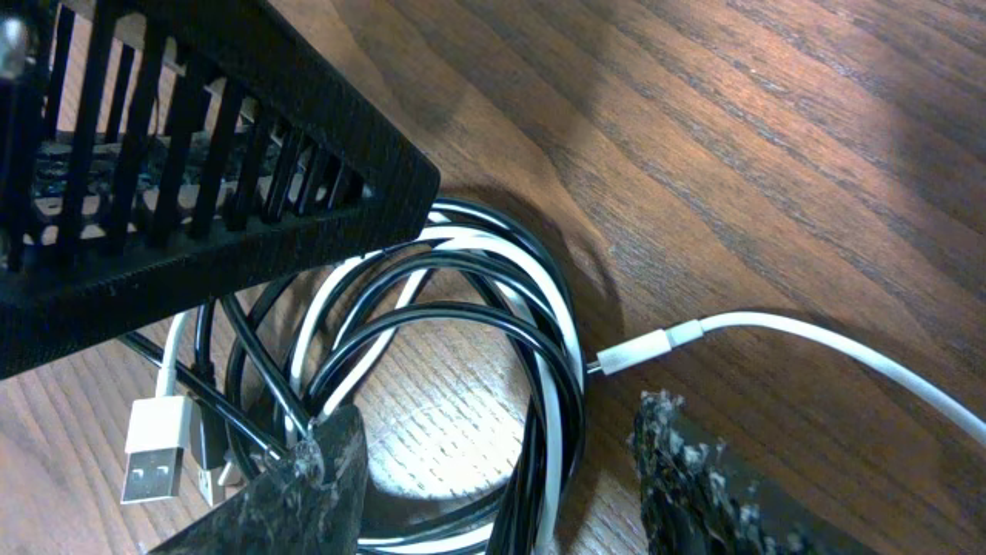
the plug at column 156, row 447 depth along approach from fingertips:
3.0 cm
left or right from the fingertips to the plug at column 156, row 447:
Left
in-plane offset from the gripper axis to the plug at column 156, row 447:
Left: 9.0 cm, down: 2.7 cm
